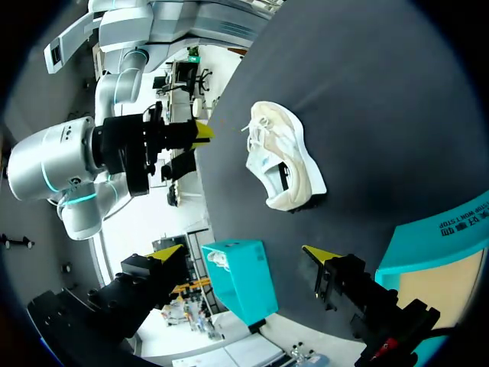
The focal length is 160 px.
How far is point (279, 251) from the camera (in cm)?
45.6
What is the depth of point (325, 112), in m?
0.270
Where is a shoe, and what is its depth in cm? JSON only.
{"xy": [279, 160], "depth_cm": 29.2}
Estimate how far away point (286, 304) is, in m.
0.434
